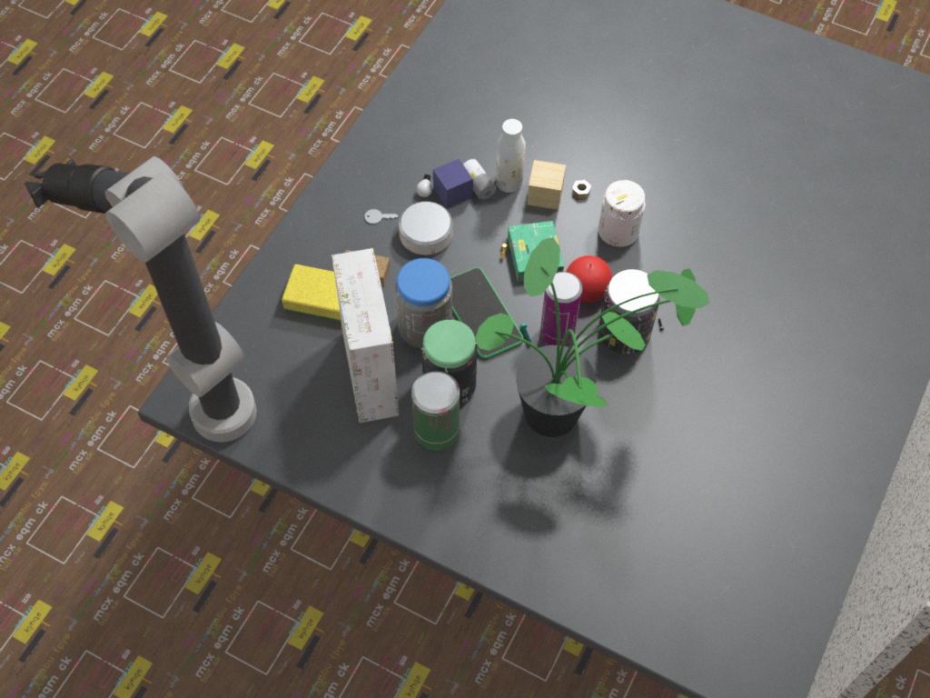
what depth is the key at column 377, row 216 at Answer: approximately 2.01 m
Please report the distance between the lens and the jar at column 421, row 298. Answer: approximately 1.78 m
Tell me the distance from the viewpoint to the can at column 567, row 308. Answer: approximately 1.80 m
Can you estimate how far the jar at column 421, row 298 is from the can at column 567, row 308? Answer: approximately 0.21 m
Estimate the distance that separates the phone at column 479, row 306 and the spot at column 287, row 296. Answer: approximately 0.29 m
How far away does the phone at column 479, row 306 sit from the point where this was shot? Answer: approximately 1.92 m
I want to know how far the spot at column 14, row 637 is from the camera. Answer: approximately 2.39 m
